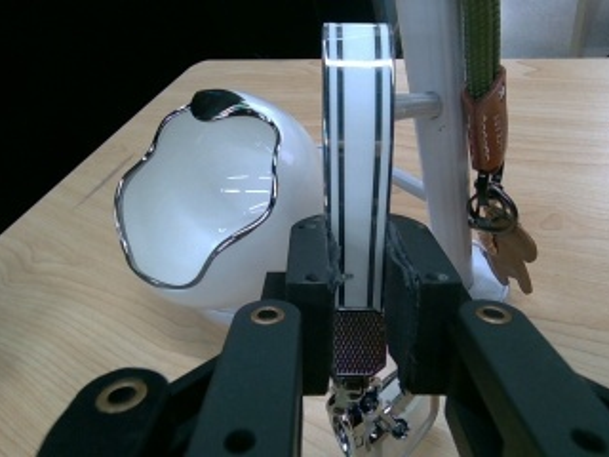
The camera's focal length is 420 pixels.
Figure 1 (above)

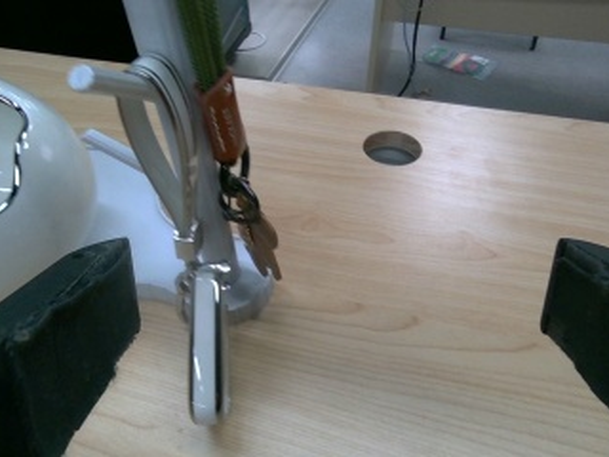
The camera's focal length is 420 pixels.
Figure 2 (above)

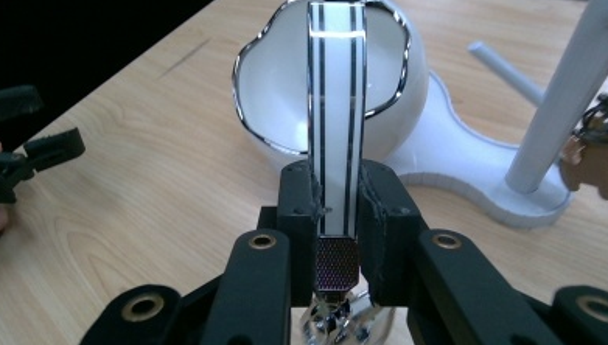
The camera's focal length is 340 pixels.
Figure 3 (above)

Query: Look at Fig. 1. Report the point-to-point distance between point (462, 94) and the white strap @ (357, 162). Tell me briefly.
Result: approx 72 mm
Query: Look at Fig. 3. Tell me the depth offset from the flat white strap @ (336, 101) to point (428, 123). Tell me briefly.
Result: I'd say 179 mm.
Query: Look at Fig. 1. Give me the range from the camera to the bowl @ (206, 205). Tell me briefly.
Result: 302 mm or so.
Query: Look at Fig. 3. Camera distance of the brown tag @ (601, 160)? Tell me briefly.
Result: 179 mm from the camera.
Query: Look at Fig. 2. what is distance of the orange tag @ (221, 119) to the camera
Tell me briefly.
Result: Estimated at 162 mm.
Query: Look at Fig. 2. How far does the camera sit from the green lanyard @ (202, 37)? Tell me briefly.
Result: Its depth is about 140 mm.
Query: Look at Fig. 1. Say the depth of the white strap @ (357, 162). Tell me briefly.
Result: Estimated at 90 mm.
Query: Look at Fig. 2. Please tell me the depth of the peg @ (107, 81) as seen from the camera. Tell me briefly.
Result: I'd estimate 115 mm.
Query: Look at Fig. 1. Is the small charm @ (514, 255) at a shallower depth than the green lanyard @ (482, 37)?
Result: no
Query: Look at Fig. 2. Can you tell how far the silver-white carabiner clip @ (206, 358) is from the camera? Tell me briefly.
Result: Its depth is about 180 mm.
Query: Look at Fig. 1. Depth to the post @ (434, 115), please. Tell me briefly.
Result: Looks like 143 mm.
